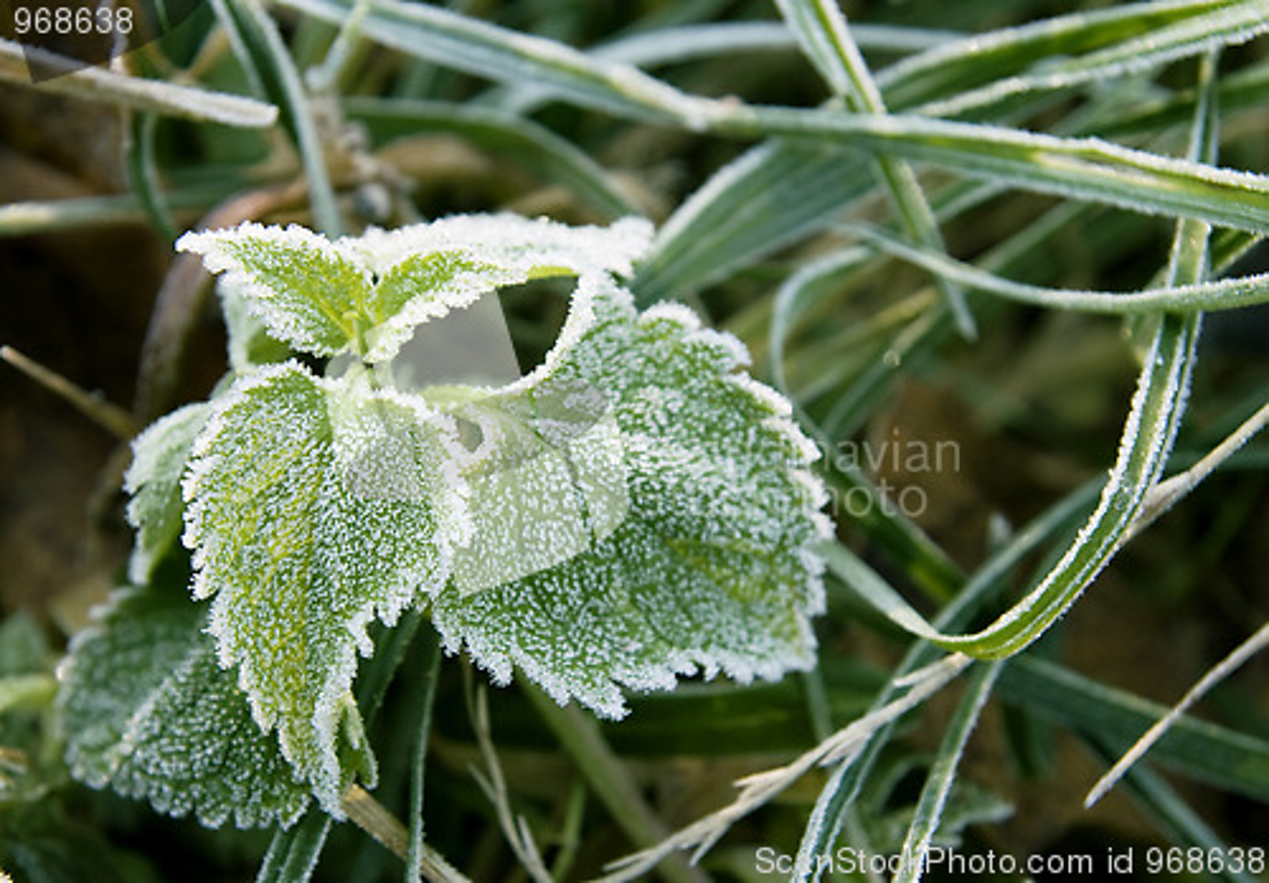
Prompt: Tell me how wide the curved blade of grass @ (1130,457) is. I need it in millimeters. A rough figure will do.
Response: Approx. 5 millimetres

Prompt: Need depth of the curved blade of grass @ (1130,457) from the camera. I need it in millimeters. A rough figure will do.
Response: Approx. 216 millimetres

